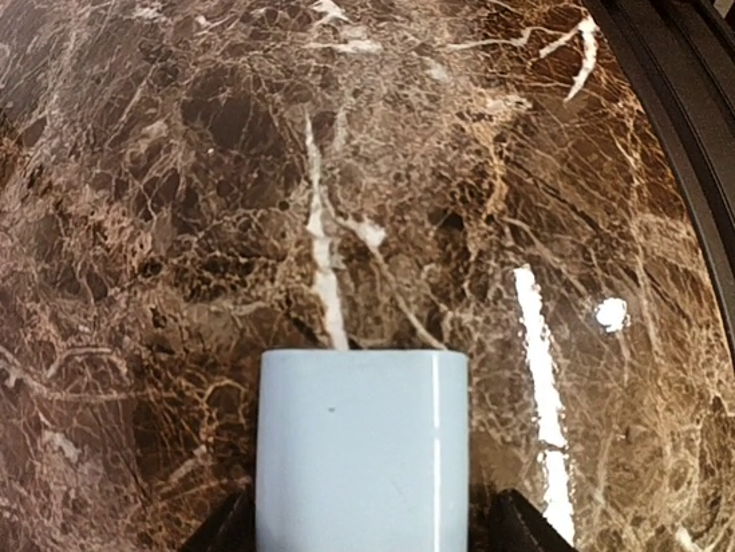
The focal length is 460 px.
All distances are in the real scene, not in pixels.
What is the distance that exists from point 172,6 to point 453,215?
165mm

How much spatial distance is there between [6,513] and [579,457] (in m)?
0.167

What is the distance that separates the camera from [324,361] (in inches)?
3.35

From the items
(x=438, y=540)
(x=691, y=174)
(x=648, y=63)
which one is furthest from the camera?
(x=648, y=63)

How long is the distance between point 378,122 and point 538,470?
0.110 meters

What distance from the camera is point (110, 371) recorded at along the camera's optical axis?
0.114 metres

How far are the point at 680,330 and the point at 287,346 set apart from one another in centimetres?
10.9

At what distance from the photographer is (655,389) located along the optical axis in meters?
0.103

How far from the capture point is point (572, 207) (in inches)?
4.89

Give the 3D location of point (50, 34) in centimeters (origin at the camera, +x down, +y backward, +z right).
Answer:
(-12.9, -18.2, -17.0)

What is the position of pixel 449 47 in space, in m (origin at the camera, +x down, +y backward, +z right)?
(-0.082, -0.150, 0.030)

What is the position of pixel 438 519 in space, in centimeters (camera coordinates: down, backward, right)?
(4.3, -7.4, 1.3)

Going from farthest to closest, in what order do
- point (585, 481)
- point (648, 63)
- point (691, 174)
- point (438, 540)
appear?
1. point (648, 63)
2. point (691, 174)
3. point (585, 481)
4. point (438, 540)

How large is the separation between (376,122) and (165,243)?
0.075 meters

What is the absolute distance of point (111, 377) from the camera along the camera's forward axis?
0.114m

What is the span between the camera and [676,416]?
0.100 meters

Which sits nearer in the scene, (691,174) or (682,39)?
(691,174)

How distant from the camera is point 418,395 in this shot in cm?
8.2

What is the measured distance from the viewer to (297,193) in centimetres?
13.1

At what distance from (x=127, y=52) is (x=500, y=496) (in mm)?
210

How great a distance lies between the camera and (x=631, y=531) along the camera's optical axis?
0.090 m

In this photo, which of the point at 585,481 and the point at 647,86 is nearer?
the point at 585,481

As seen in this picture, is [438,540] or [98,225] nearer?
[438,540]
